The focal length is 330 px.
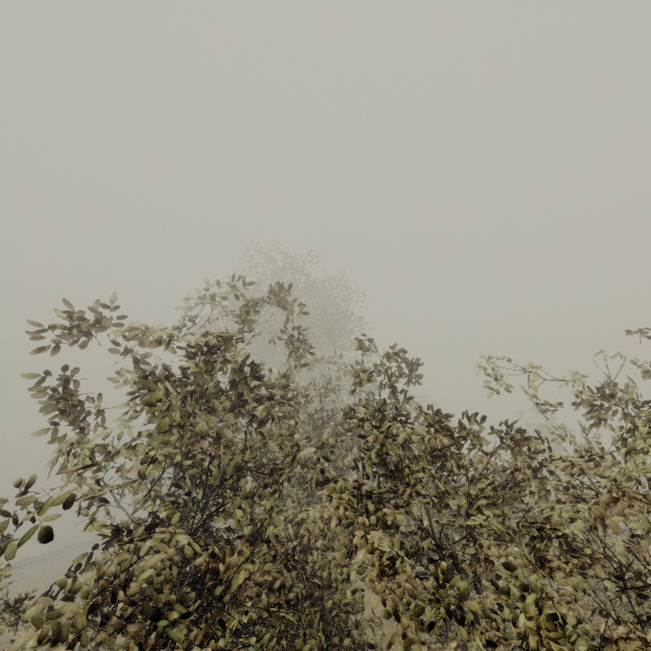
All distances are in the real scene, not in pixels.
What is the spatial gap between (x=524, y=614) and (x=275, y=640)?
14.8ft

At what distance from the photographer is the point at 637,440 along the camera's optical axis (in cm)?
310

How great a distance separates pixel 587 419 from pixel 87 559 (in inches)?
251

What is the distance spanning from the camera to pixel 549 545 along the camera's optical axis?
9.20 feet

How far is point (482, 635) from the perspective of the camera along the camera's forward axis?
2055mm

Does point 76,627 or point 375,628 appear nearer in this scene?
point 76,627

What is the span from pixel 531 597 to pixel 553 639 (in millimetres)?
302

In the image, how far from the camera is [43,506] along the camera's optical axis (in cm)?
218

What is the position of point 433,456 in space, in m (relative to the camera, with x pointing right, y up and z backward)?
(1.35, -1.63, -4.05)

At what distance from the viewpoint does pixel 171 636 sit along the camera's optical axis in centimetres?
303

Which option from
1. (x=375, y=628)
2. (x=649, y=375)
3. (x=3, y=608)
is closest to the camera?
(x=649, y=375)

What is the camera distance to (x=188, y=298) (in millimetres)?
5906

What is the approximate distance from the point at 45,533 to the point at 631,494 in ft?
14.1

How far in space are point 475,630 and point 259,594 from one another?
2.94 metres

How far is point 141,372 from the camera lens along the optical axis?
3715mm

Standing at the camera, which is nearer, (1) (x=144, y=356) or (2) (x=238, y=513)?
(2) (x=238, y=513)

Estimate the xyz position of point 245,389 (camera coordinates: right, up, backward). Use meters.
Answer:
(-1.02, -0.82, -4.18)

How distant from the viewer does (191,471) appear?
3816 mm

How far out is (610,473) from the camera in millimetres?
2980

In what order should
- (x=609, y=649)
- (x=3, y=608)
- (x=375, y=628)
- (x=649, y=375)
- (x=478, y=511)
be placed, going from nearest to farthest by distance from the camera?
1. (x=609, y=649)
2. (x=478, y=511)
3. (x=649, y=375)
4. (x=3, y=608)
5. (x=375, y=628)

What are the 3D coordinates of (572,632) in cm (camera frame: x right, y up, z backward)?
(229, -285, -303)

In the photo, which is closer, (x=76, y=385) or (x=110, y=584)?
(x=110, y=584)

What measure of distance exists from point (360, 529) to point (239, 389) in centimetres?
211
